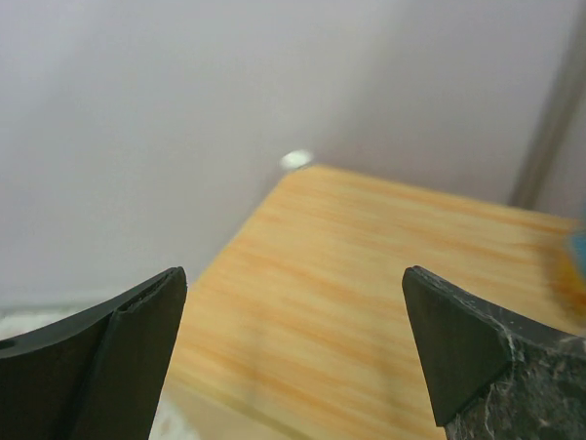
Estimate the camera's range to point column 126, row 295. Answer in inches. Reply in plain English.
Relative to the camera, point column 126, row 295 sits at a depth of 4.3 inches.
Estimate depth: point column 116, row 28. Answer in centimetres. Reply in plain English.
From where the picture was taken, point column 116, row 28 is about 44.1 centimetres away.
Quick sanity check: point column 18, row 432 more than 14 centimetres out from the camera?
no
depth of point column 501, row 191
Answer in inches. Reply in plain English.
Along the camera's viewing axis, point column 501, row 191 is 23.9 inches out.
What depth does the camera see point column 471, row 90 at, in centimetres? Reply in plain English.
Point column 471, row 90 lies at roughly 49.4 centimetres from the camera.
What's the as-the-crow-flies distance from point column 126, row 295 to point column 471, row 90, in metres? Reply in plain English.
distance from point column 126, row 295 to point column 471, row 90 is roughly 0.512 metres
